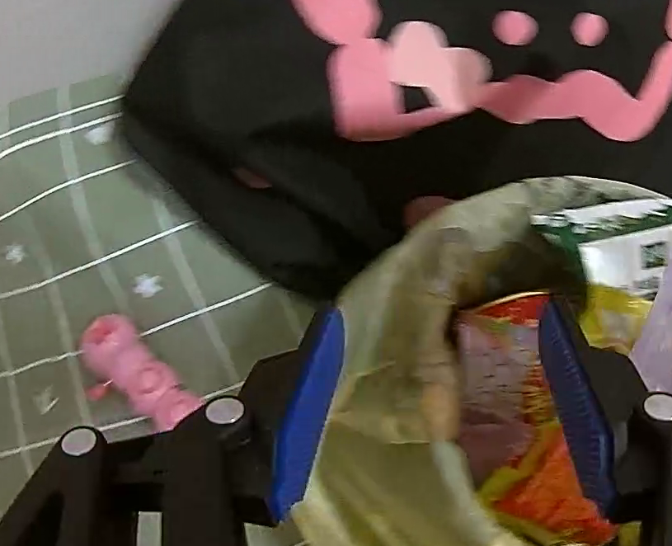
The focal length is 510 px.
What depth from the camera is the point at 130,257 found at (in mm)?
284

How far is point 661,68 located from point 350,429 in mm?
292

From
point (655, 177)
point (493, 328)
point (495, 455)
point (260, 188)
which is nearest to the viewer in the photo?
point (495, 455)

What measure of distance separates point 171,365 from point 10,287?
126 millimetres

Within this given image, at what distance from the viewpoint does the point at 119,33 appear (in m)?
0.284

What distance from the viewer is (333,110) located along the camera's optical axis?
245mm

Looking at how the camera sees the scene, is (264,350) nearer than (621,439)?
No

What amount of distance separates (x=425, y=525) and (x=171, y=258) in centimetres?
19.6

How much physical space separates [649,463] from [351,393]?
0.157 metres

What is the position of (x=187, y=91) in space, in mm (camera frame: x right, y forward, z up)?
(-77, 235, 87)

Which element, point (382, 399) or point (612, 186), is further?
point (612, 186)

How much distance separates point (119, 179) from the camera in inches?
11.15

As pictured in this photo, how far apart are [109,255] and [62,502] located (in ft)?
0.792

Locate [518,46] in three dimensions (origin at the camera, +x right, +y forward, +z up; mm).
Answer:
(95, 238, 120)

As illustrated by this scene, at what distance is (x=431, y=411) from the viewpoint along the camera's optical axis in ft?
0.591

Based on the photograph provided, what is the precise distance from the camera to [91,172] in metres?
0.281

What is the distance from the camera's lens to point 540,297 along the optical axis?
227mm

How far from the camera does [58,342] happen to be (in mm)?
285

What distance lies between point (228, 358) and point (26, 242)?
6.05 inches

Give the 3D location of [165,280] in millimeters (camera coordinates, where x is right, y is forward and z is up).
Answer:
(-101, 288, -7)

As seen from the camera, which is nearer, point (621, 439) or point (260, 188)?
point (621, 439)

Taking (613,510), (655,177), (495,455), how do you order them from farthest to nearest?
(655,177) → (495,455) → (613,510)

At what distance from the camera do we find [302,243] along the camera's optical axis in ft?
0.936
